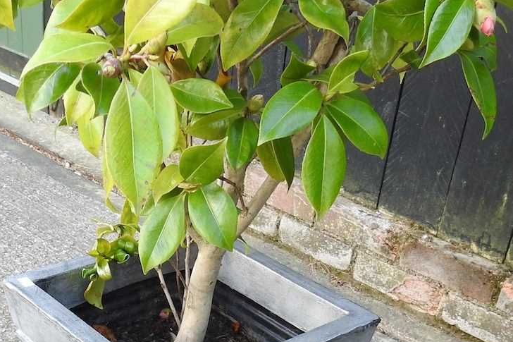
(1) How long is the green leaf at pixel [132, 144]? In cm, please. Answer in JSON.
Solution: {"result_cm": 11.6}
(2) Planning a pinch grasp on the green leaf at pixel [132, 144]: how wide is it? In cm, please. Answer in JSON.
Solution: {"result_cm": 4.9}
